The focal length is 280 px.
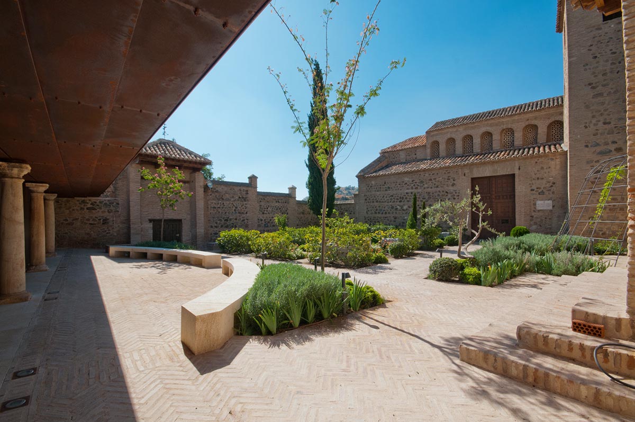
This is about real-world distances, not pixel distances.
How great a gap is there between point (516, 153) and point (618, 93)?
15.3 feet

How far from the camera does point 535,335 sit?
125 inches

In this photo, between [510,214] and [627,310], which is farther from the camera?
[510,214]

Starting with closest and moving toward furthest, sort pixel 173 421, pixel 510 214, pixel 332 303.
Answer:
pixel 173 421
pixel 332 303
pixel 510 214

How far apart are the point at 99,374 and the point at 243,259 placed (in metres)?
5.82

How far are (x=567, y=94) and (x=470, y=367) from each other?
625 inches

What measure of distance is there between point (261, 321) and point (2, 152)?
556 cm

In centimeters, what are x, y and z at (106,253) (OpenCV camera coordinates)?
(-959, 195, 1277)

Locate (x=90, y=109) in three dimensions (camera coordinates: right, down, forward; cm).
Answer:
(-259, -115, 320)

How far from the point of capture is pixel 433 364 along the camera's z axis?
3.29 metres

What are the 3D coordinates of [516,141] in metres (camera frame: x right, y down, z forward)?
(12.15, -4.24, 17.16)

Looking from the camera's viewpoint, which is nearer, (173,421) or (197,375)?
(173,421)

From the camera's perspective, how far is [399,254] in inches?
485

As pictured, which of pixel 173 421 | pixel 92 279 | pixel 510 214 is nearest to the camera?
pixel 173 421

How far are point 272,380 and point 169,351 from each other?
1.60 m

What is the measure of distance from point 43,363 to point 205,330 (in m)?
1.82

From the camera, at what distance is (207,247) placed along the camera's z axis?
16297mm

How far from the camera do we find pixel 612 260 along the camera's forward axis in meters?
8.31

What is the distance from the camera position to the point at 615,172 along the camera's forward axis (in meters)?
7.62

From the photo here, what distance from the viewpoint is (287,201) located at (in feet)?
67.9

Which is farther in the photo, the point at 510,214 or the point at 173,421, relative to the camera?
the point at 510,214

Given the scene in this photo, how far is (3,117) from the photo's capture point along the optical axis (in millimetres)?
3350

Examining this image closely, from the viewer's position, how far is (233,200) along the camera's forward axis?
58.7ft
